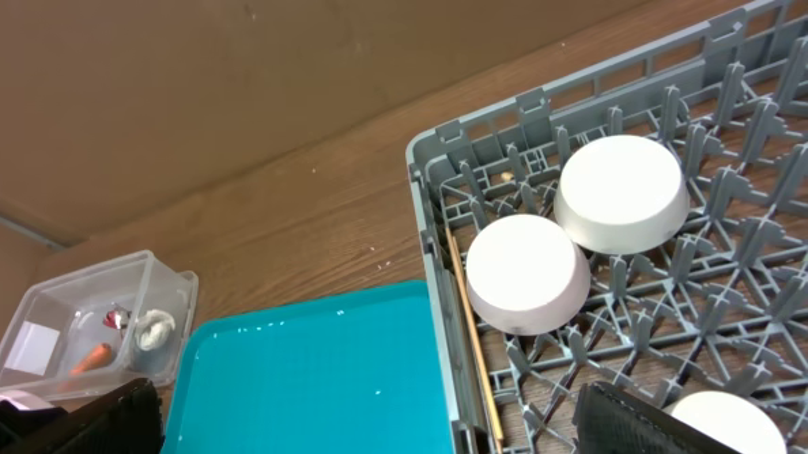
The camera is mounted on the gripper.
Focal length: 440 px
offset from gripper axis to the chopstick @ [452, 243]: 96 mm right, 149 mm down
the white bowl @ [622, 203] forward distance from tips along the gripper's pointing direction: 299 mm
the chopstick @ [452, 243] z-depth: 527 mm
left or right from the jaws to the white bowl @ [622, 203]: right
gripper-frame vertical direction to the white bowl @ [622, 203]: down
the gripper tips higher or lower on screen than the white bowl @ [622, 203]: lower
